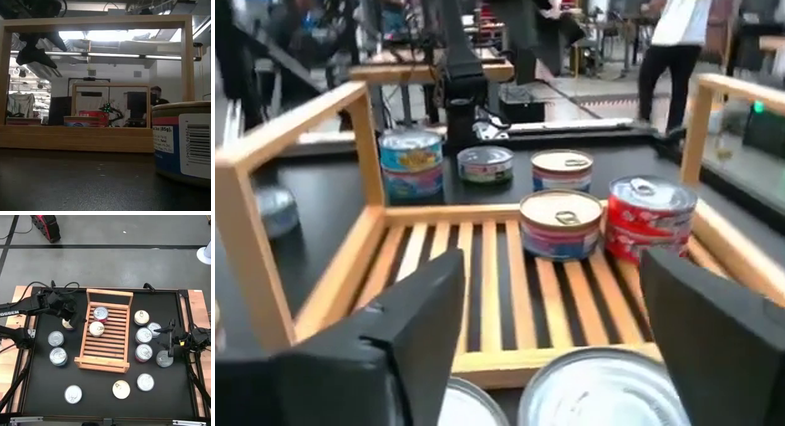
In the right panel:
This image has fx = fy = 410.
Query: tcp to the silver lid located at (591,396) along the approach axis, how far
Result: 2.1 inches
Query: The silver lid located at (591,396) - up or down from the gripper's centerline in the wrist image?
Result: down
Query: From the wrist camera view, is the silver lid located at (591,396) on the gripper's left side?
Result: no
